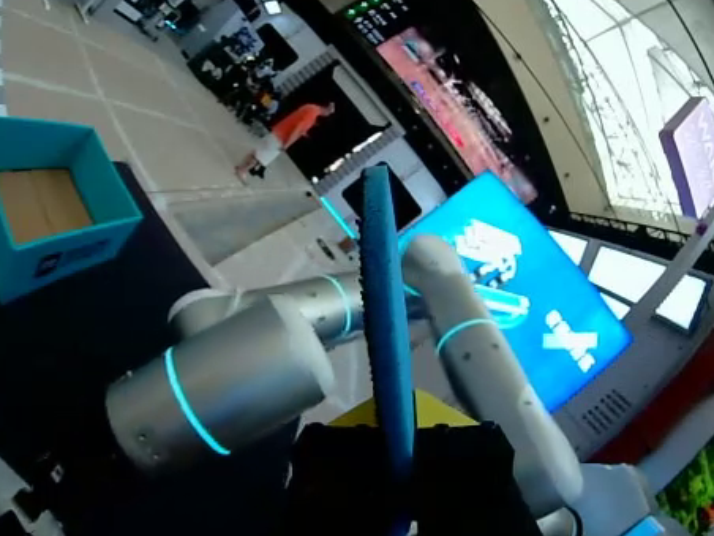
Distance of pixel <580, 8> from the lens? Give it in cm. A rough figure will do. approximately 350 centimetres
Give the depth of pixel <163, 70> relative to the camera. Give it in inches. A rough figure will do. approximately 154 inches
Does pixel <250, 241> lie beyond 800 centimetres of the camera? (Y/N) N
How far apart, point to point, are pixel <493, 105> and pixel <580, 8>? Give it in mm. approximately 2955 millimetres
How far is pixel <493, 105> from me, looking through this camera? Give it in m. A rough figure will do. approximately 6.11 metres
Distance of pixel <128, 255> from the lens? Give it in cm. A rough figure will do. approximately 70 centimetres
